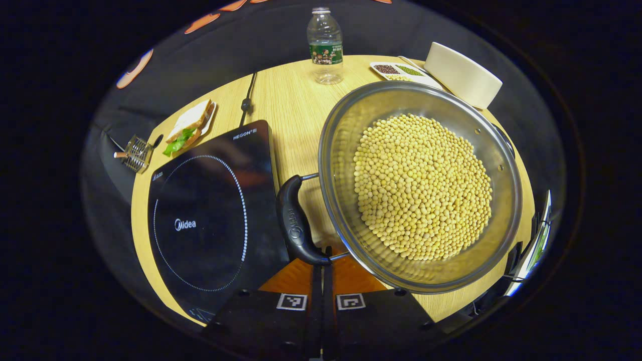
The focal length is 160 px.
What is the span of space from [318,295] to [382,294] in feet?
0.118

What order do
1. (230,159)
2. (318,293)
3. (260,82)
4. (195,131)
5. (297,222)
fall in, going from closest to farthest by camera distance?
(318,293), (297,222), (230,159), (195,131), (260,82)

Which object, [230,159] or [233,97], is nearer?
[230,159]

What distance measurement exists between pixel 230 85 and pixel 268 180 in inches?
17.27

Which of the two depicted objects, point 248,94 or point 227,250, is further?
point 248,94

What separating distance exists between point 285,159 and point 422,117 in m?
0.221

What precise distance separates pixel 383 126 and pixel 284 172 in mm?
155

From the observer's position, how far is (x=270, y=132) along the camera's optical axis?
0.189 meters

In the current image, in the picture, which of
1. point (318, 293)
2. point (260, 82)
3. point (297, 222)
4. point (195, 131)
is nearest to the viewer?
point (318, 293)

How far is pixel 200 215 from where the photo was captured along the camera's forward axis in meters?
0.143

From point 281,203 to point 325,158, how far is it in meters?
0.055

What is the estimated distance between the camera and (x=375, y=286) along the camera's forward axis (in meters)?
0.073

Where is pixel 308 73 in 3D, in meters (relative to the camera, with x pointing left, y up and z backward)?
(0.030, 0.310, -0.310)

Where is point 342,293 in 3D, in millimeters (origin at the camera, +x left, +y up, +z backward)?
(-13, -73, -70)

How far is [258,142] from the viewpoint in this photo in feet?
0.567

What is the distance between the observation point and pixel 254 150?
0.554ft

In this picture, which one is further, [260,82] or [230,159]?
[260,82]

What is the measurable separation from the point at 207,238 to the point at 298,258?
0.360 ft

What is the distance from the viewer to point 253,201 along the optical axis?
5.72 inches

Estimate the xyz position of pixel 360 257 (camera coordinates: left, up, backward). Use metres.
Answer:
(-0.027, -0.059, -0.096)

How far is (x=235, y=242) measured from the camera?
0.130 metres

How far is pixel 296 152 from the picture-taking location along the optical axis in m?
0.225

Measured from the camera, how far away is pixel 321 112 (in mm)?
253
